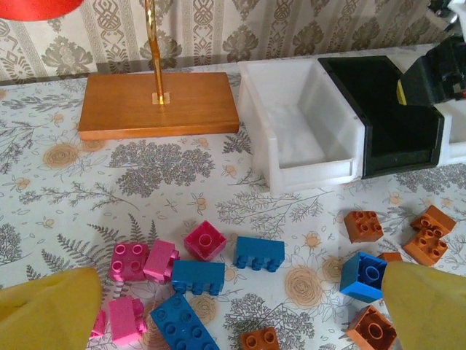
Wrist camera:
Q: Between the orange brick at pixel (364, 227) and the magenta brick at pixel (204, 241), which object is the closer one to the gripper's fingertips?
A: magenta brick
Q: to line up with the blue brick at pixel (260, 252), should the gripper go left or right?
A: right
